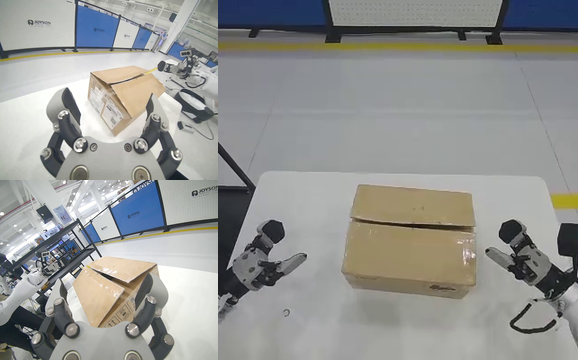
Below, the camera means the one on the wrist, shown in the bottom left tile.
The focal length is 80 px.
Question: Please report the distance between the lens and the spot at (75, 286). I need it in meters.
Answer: 0.358

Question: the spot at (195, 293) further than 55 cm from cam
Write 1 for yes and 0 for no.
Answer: 0

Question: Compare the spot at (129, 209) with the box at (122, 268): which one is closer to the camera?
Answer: box at (122, 268)

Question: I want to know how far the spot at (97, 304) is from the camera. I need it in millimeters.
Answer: 218

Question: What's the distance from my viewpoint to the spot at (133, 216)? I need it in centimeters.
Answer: 228.9

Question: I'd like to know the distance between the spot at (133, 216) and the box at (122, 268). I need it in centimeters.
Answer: 266.1

